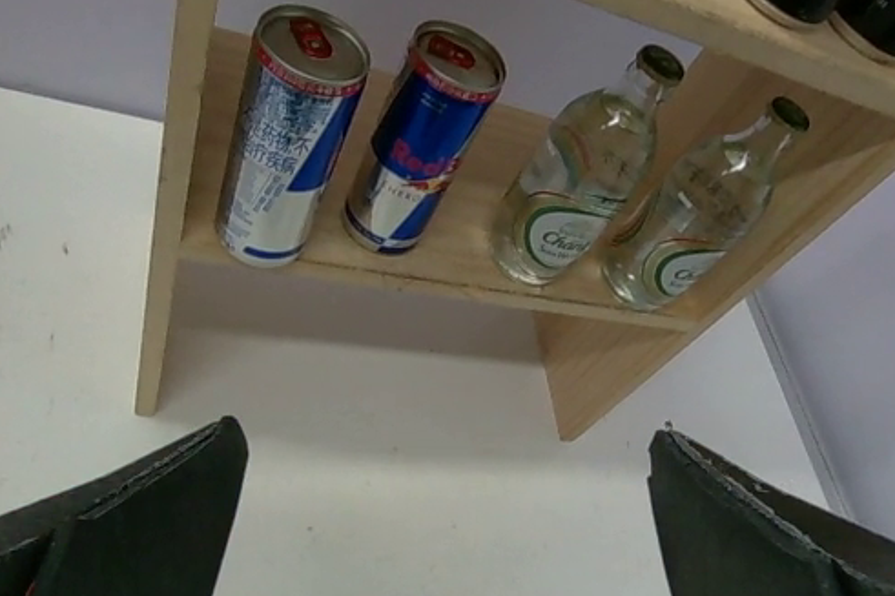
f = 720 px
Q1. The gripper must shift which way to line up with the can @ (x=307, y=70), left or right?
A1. left

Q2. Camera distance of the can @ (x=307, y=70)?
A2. 30.4 cm

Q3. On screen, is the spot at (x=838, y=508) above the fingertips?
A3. no

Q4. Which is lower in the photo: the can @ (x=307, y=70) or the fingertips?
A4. the fingertips

